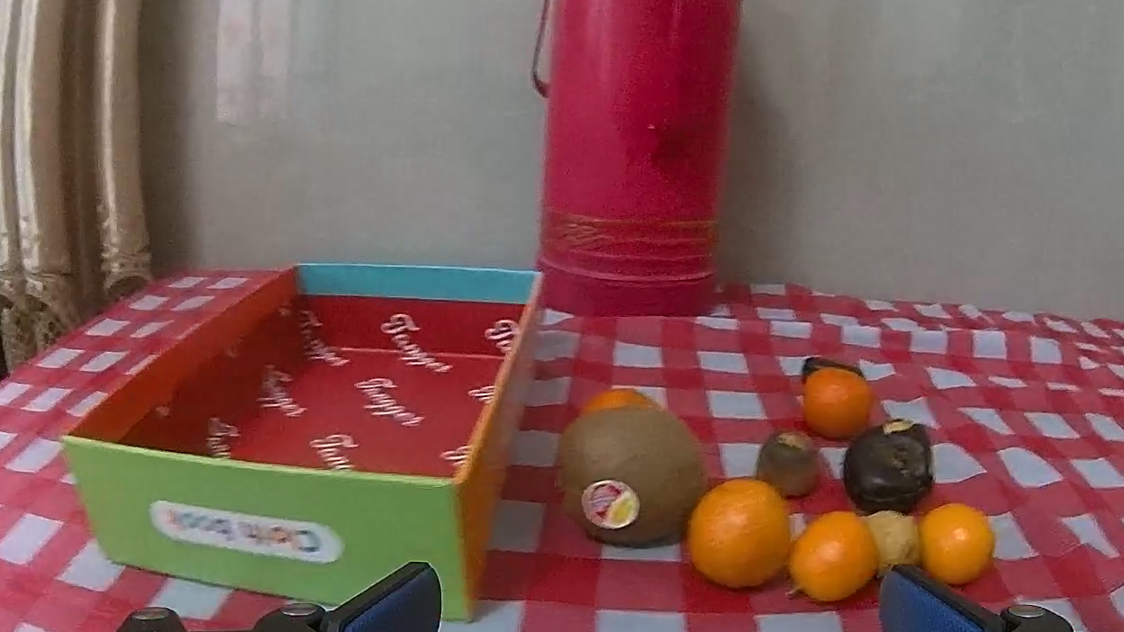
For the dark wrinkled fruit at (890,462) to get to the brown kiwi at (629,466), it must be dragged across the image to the left.
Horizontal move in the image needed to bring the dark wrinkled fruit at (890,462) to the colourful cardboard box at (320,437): left.
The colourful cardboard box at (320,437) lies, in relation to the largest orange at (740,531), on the left side of it in the image.
